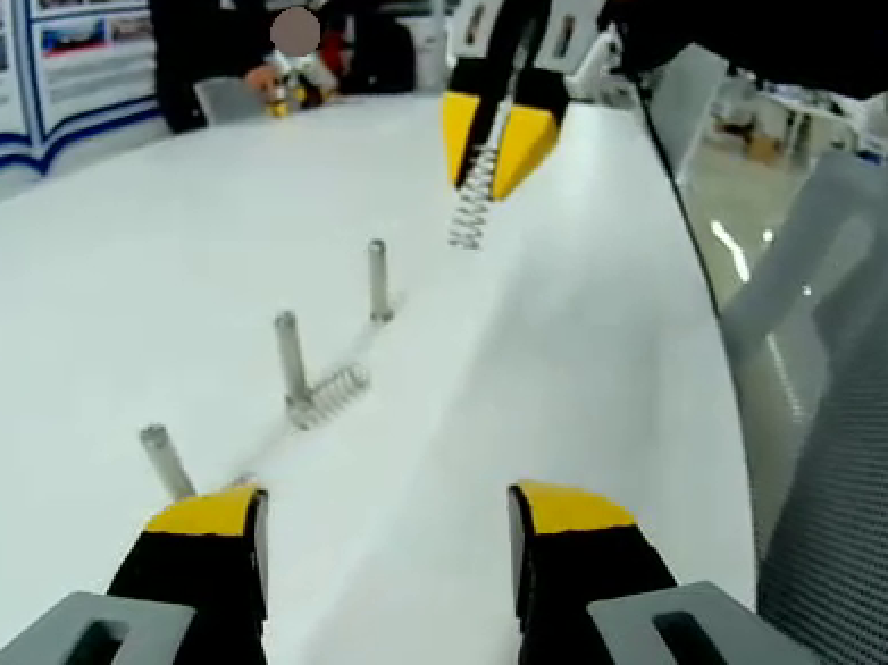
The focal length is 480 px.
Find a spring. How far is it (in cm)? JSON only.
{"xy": [473, 200], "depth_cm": 22.6}
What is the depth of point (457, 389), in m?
0.27
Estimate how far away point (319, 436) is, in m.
0.24
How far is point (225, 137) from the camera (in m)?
1.12
